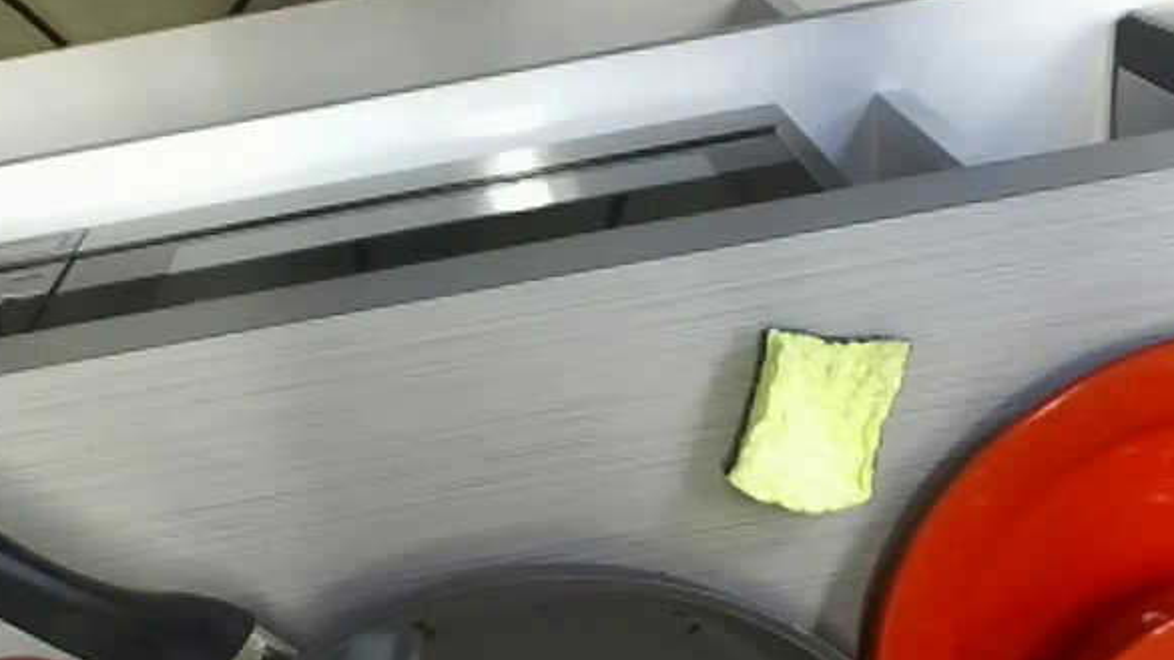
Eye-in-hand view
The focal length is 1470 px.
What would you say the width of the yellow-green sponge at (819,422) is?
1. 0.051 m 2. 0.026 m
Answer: 1. 0.051 m
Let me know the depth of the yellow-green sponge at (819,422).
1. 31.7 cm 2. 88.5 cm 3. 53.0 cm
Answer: 3. 53.0 cm
